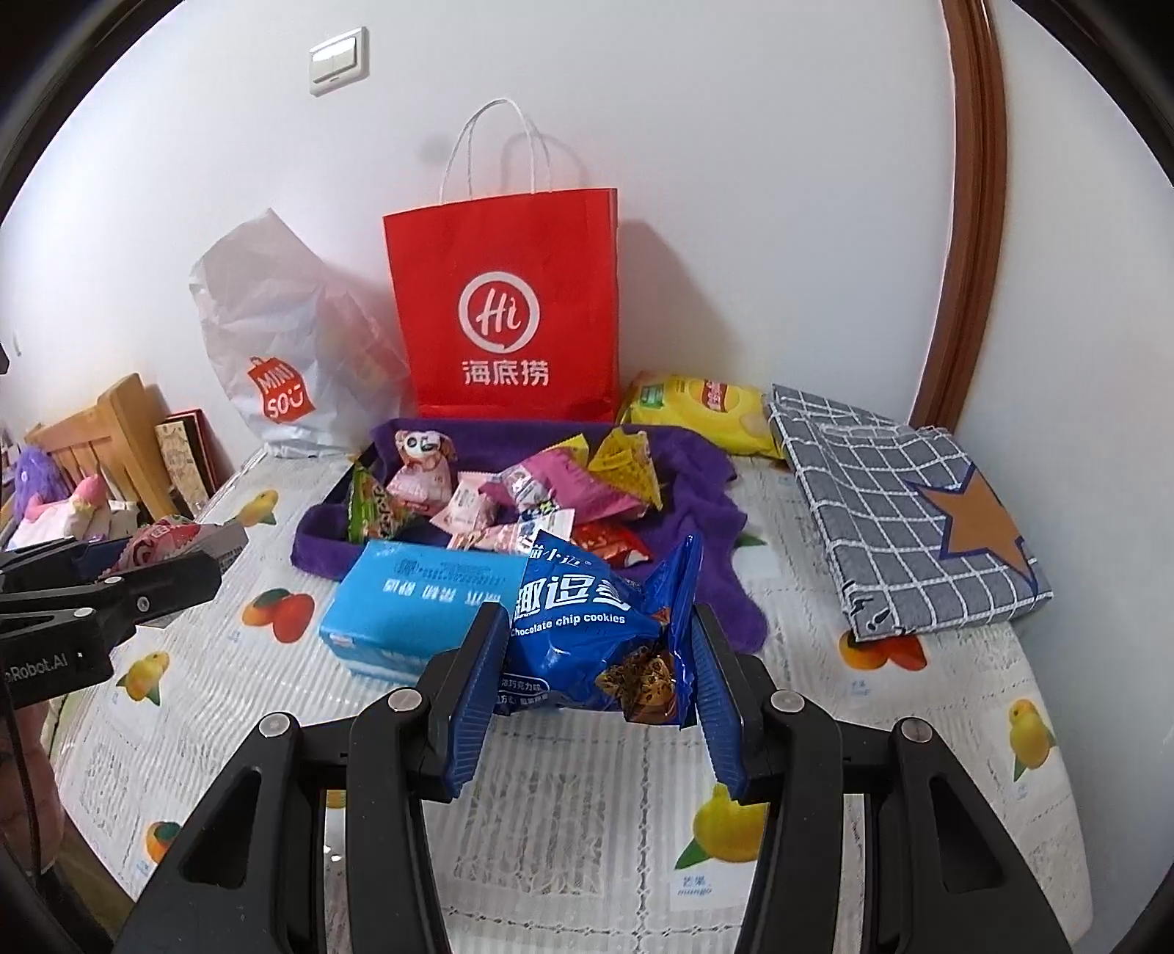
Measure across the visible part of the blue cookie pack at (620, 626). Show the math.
True size ~ 4.3 cm
Edges: (513, 621), (689, 630)
Apparent size = sqrt((689 - 513)**2 + (630 - 621)**2) = 176 px
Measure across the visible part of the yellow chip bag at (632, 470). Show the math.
True size ~ 4.4 cm
Edges: (623, 490), (648, 440)
Apparent size = sqrt((648 - 623)**2 + (490 - 440)**2) = 56 px
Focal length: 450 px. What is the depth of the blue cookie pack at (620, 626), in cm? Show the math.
Depth = focal length * true size / apparent size = 450 * 4.3 / 176 = 11.0 cm
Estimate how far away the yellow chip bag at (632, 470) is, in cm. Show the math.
Depth = focal length * true size / apparent size = 450 * 4.4 / 56 = 35.4 cm
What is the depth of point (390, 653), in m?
0.234
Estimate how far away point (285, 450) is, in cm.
48.8
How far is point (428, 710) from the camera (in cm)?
7.3
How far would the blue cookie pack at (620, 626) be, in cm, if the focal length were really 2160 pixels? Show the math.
Depth = focal length * true size / apparent size = 2160 * 4.3 / 176 = 52.8 cm
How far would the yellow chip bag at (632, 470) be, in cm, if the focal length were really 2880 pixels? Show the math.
Depth = focal length * true size / apparent size = 2880 * 4.4 / 56 = 226.3 cm
